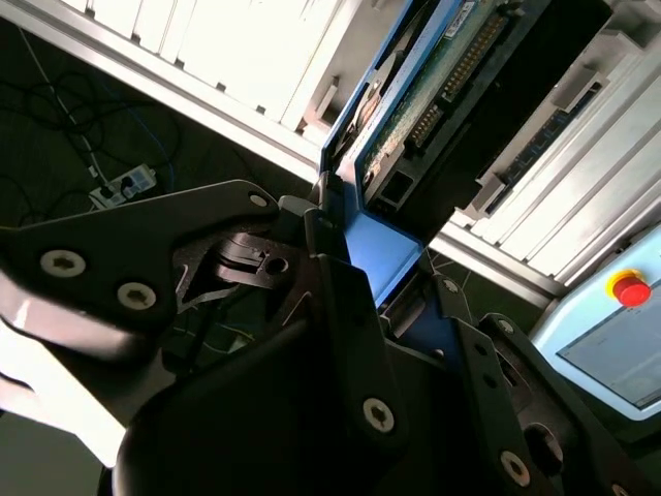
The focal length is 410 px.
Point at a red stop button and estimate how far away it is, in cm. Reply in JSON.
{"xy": [632, 291], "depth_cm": 39.0}
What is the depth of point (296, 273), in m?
0.10
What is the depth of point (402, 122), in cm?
13.6
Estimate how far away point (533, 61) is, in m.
0.10
